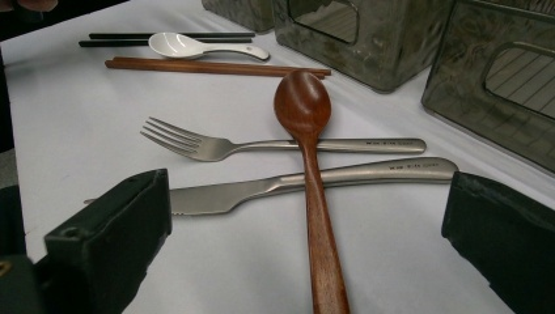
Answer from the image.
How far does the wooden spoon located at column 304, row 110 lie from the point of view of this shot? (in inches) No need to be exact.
8 in.
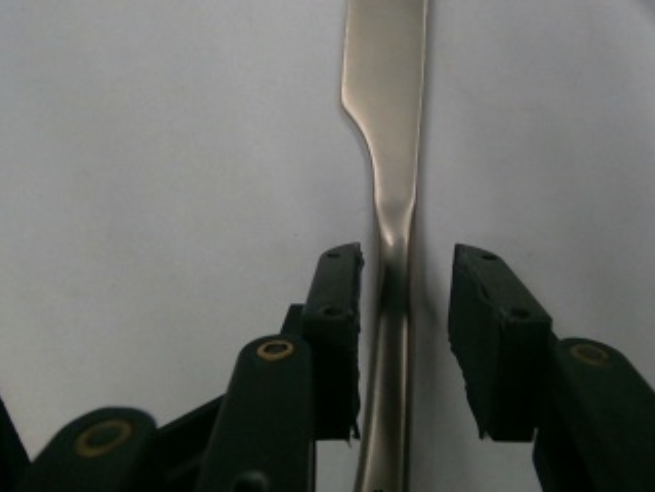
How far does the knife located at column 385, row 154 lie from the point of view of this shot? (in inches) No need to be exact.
4 in.
